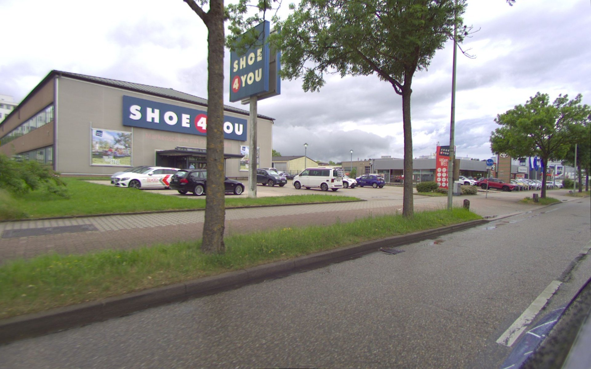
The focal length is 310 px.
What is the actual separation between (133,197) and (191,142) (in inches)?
1182

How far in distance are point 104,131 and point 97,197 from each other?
82.4ft

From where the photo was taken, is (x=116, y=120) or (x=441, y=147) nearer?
(x=441, y=147)

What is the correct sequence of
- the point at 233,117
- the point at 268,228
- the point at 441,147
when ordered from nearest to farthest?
the point at 268,228
the point at 441,147
the point at 233,117

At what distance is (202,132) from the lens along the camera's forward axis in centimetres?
4206

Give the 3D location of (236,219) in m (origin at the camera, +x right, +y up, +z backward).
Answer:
(-1.72, -1.15, -9.55)

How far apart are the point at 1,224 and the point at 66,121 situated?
95.3 ft

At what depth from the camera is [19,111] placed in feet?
154

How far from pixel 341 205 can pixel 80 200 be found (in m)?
10.6

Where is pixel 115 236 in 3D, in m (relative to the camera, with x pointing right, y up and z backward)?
(-3.82, -1.17, -6.63)

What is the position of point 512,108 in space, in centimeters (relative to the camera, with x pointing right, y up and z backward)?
(1697, 540, -2347)

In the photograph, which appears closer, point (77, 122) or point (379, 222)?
point (379, 222)

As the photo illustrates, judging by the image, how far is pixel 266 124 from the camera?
51379mm

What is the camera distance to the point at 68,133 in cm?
3112

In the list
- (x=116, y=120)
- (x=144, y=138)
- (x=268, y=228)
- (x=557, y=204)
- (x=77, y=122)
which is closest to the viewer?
(x=268, y=228)

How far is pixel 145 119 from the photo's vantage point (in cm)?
3638

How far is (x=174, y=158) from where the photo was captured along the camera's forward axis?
39.1m

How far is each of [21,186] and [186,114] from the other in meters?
27.3

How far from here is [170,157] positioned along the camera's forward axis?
39.0 meters

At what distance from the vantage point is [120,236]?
22.0 ft

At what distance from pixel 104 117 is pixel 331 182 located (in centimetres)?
2601

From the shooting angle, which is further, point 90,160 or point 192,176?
point 90,160

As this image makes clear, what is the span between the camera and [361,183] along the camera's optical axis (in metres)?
36.8
